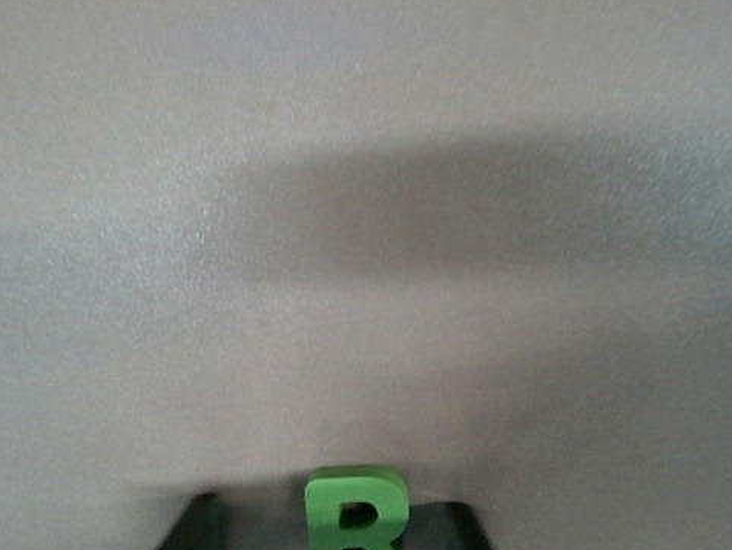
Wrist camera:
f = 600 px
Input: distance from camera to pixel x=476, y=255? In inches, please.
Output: ~5.5 in.
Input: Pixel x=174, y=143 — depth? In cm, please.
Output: ~14.1 cm.
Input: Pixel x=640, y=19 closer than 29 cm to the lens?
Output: Yes.
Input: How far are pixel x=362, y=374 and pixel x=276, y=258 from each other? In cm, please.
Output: ~3.5 cm.
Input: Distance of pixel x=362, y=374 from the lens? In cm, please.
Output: ~14.4 cm.
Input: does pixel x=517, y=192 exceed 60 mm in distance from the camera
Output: Yes.
